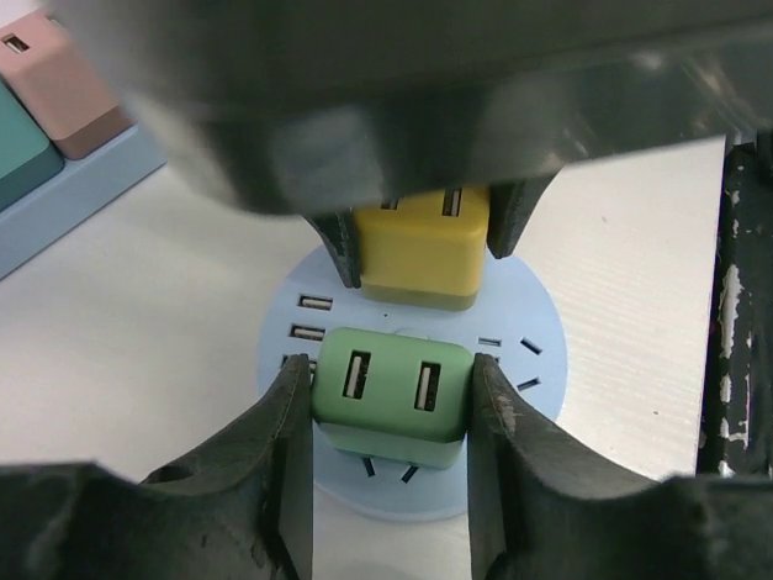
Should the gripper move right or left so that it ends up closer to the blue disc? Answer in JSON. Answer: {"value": "right"}
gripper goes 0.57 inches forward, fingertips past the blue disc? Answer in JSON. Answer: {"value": false}
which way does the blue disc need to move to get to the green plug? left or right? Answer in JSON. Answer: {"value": "left"}
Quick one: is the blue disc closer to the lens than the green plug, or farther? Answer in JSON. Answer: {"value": "farther"}
